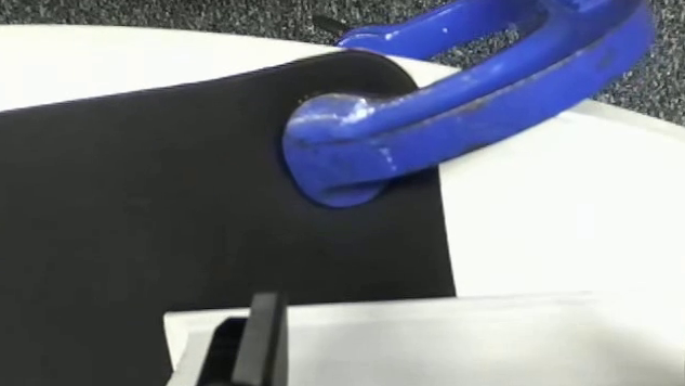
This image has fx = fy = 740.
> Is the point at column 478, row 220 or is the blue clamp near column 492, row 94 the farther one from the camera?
point at column 478, row 220
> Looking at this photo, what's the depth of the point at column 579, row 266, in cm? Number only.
19.7
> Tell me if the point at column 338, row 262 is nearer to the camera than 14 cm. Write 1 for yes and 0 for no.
0
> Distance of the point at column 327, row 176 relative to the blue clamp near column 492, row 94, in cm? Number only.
4.7
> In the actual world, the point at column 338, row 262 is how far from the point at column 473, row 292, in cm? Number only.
3.8
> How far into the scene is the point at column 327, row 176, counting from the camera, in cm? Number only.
18.0
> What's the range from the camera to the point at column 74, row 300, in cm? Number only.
20.7
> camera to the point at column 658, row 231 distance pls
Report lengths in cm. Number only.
19.4
